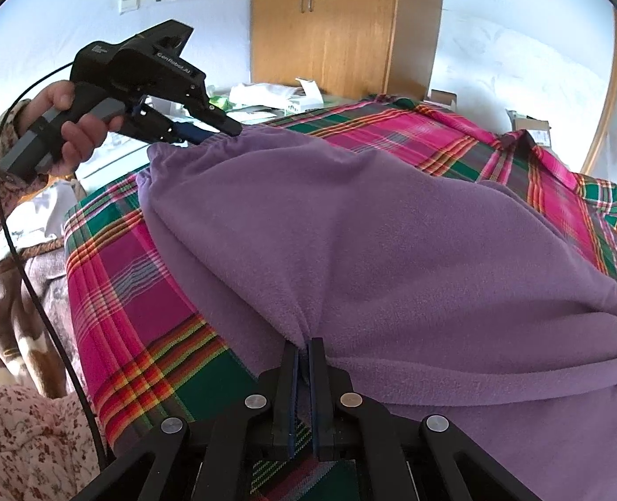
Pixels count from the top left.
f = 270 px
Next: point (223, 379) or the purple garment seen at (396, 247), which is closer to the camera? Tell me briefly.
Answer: Point (223, 379) is closer to the camera.
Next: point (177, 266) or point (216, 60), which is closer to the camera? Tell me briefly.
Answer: Point (177, 266) is closer to the camera.
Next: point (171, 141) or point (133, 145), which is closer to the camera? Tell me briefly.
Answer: Point (171, 141) is closer to the camera.
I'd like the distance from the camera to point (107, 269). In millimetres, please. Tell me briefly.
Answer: It's 163 mm away.
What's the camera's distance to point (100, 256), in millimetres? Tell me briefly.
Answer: Looks like 171 mm.
